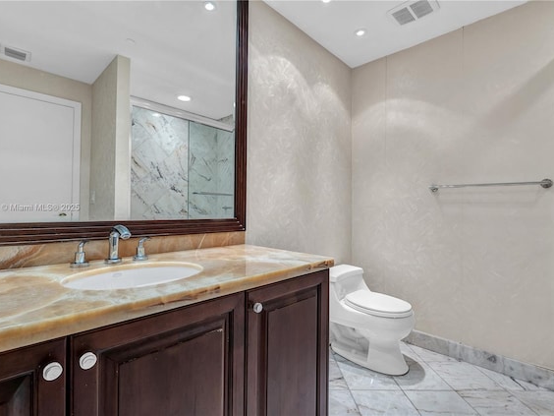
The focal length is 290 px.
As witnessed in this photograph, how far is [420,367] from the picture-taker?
1978 mm

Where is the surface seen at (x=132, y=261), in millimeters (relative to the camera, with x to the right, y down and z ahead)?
(-570, 208, 1118)

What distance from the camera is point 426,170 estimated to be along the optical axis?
222cm

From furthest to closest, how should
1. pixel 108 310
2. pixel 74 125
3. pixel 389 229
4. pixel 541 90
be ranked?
pixel 389 229, pixel 541 90, pixel 74 125, pixel 108 310

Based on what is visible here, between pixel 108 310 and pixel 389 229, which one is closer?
pixel 108 310

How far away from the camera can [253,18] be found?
176 centimetres

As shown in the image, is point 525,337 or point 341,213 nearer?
point 525,337

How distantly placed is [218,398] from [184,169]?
3.26 feet

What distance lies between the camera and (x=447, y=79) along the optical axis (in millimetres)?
2138

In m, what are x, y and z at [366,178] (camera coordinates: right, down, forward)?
(0.77, -0.25, 2.52)

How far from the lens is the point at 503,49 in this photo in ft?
6.31

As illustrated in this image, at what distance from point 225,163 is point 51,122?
786 mm

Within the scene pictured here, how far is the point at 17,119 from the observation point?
3.11 feet

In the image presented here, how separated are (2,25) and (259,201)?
1304 mm

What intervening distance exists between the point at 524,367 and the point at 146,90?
2658mm

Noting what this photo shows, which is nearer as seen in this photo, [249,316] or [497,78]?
[249,316]

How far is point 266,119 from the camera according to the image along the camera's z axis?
6.00 feet

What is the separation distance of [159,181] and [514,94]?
2.21 meters

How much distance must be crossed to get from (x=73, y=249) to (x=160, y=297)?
2.07 feet

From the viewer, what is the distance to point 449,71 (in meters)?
2.13

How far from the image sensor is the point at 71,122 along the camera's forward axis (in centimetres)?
106

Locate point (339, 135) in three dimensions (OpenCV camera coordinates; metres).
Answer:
(0.52, -0.61, 2.46)

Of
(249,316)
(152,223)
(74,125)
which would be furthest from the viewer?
(152,223)
